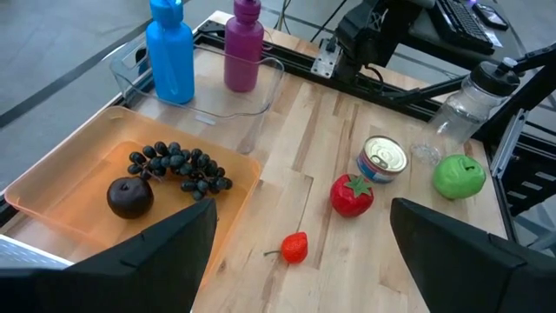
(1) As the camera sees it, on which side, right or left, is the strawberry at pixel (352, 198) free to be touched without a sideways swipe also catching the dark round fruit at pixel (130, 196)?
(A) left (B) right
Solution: B
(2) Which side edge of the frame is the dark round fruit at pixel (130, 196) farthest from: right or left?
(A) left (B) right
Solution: B
